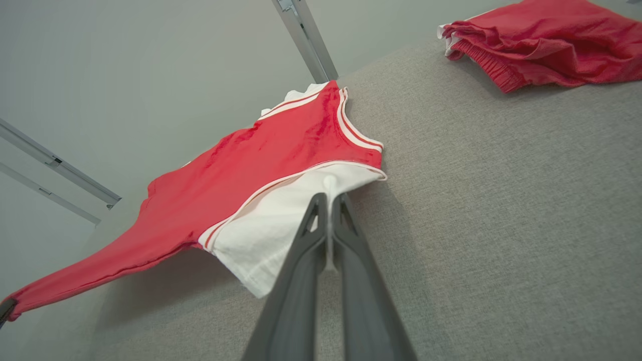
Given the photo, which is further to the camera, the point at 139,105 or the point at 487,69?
the point at 139,105

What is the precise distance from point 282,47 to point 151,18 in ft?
1.086

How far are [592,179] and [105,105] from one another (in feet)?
3.417

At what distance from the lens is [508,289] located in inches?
6.06

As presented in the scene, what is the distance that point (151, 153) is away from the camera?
0.843 metres

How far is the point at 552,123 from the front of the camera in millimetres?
200

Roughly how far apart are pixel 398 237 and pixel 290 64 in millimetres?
634

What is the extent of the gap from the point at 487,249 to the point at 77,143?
44.89 inches

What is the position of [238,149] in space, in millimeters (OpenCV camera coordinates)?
(-128, -47, 386)

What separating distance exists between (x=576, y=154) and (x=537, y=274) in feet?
0.332

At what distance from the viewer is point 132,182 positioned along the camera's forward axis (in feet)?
3.005

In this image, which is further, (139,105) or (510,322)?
(139,105)

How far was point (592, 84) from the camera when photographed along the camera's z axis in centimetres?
20.5

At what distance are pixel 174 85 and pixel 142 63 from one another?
0.094m

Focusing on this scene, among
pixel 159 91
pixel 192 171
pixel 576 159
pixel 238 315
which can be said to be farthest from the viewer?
pixel 159 91

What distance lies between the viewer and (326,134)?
30.0cm

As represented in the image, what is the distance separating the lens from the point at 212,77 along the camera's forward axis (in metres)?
0.700

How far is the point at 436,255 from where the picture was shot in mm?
182

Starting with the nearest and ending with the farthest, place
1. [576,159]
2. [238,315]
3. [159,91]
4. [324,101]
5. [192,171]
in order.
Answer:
[576,159] → [238,315] → [324,101] → [192,171] → [159,91]

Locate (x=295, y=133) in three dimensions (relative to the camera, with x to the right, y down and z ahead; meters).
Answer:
(-0.033, -0.062, 0.326)

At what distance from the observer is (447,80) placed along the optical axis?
29.1 cm

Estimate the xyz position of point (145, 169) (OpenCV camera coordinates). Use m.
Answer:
(-0.636, -0.038, 0.882)
